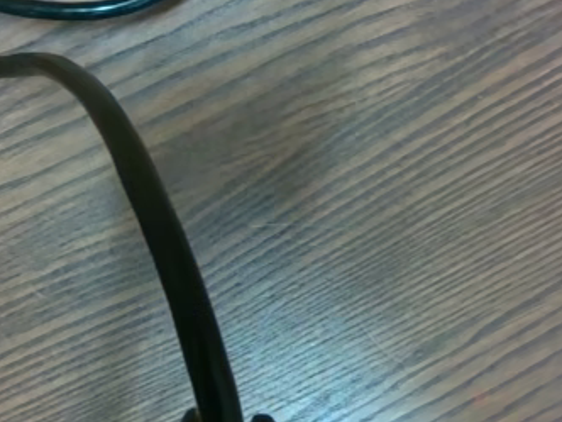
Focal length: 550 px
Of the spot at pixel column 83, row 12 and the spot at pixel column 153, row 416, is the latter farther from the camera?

Yep

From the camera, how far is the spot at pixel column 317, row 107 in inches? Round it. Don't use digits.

Seven inches

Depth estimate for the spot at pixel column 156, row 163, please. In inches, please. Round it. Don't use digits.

Seven inches

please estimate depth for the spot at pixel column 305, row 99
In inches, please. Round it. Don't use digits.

Seven inches

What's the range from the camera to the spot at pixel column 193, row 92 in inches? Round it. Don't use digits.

Seven inches

